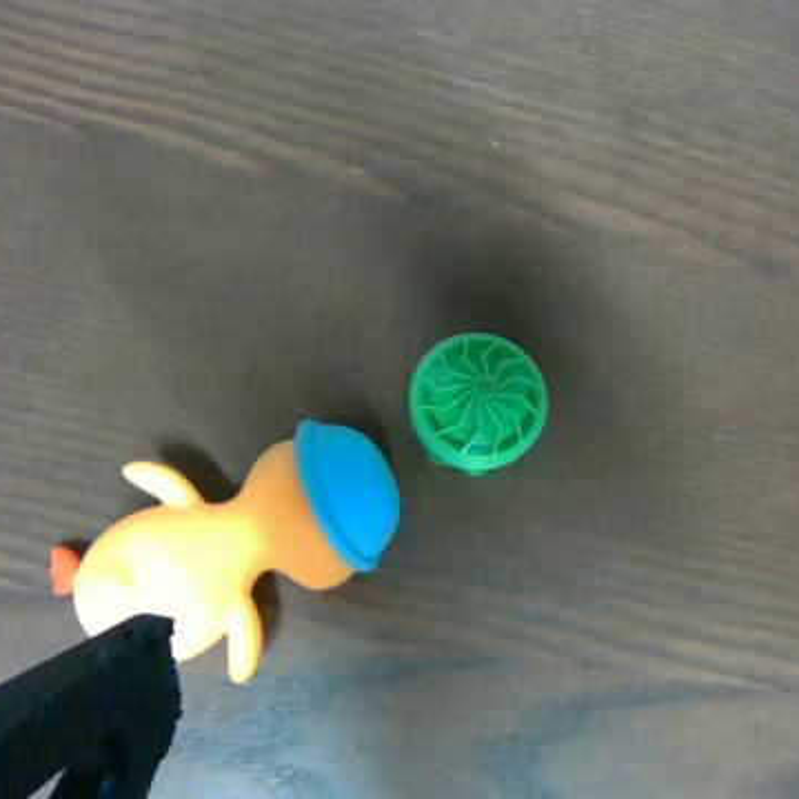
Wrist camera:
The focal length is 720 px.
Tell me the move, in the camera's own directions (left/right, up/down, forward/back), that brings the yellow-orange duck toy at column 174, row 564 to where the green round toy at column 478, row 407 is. 89 mm to the right / 47 mm up / 48 mm forward.
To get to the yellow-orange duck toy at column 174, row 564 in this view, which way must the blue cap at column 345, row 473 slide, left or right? Left.
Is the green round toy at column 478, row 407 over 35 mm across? Yes.
